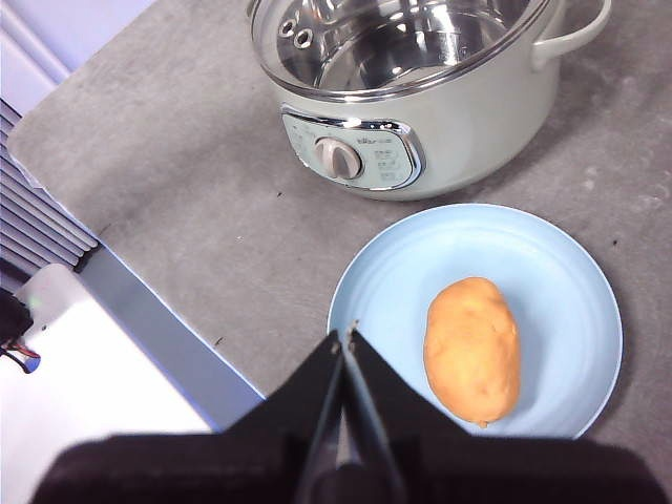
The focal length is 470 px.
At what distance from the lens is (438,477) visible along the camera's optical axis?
53 mm

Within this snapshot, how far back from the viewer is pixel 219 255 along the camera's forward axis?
1.533ft

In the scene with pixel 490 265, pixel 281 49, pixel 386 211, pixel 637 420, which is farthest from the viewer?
pixel 386 211

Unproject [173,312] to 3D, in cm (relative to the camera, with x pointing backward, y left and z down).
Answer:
(-44.9, 16.1, 5.9)

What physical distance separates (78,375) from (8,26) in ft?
4.002

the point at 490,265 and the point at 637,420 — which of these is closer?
the point at 637,420

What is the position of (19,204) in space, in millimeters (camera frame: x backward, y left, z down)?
(-1435, 981, -140)

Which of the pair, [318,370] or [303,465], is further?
[318,370]

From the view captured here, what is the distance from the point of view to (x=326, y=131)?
0.352m

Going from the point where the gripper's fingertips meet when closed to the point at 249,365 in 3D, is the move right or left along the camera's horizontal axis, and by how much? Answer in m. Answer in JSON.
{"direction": "left", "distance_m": 0.080}

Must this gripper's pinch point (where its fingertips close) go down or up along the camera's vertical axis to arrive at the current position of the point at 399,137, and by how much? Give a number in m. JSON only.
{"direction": "up", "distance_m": 0.106}

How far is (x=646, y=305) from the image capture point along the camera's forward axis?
0.329 metres

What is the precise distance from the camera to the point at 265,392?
1.252 ft

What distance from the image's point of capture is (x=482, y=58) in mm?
303

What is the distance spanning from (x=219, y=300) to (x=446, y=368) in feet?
0.765

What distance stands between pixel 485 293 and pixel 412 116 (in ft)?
0.426

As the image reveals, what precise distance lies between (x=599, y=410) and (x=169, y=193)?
458mm

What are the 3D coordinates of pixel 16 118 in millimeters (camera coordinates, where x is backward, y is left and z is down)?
(-1356, 939, -379)

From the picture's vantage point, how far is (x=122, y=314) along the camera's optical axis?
1.647 feet

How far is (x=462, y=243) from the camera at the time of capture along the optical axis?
0.386 metres

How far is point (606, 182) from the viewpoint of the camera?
0.383 meters

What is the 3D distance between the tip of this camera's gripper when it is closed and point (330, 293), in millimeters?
276

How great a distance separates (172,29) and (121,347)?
50.4 centimetres

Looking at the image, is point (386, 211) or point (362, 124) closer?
point (362, 124)

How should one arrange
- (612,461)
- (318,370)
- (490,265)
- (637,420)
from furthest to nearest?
(490,265)
(637,420)
(318,370)
(612,461)

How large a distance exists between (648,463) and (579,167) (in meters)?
0.228

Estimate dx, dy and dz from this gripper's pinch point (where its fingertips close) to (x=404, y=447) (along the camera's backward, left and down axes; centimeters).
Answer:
(6.5, -0.9, 0.3)
